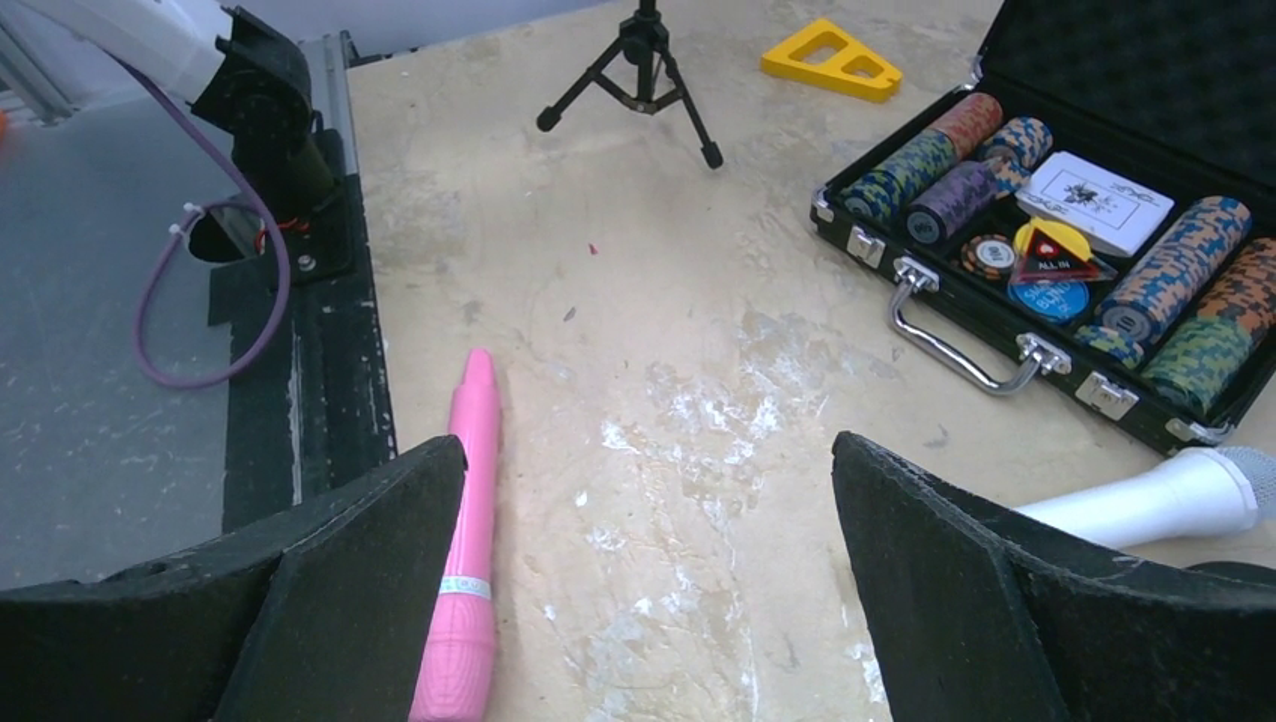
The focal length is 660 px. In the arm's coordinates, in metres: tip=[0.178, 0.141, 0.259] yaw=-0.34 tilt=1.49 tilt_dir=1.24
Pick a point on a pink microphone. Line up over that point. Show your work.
Pink microphone: pixel (453, 680)
Where the gripper would land: (678, 712)
Offset right in the image ~ -0.109 m
Offset up in the image ~ 0.008 m
Image right, in the arm's axes = (cos(yaw), sin(yaw)) = (cos(-0.34), sin(-0.34)) = (0.943, -0.333)
Image up, in the arm's axes = (-sin(yaw), cos(yaw)) = (0.333, 0.943)
Move = offset right * image right + offset up * image up = -0.109 * (0.943, -0.333) + 0.008 * (0.333, 0.943) = (-0.100, 0.044) m
Target = tip + move = (0.178, 0.141) + (-0.100, 0.044) = (0.078, 0.185) m
Length of the move = sqrt((-0.100)**2 + 0.044**2) = 0.109 m
Lined up before moving (within 0.02 m)? 0.109 >= 0.02, so no
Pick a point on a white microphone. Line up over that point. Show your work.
White microphone: pixel (1207, 492)
Where the gripper would land: (678, 712)
Offset right in the image ~ 0.284 m
Offset up in the image ~ 0.090 m
Image right, in the arm's axes = (cos(yaw), sin(yaw)) = (cos(-0.34), sin(-0.34)) = (0.943, -0.333)
Image up, in the arm's axes = (-sin(yaw), cos(yaw)) = (0.333, 0.943)
Move = offset right * image right + offset up * image up = 0.284 * (0.943, -0.333) + 0.090 * (0.333, 0.943) = (0.298, -0.010) m
Target = tip + move = (0.178, 0.141) + (0.298, -0.010) = (0.476, 0.131) m
Length of the move = sqrt(0.298**2 + (-0.010)**2) = 0.298 m
Lined up before moving (within 0.02 m)? 0.298 >= 0.02, so no
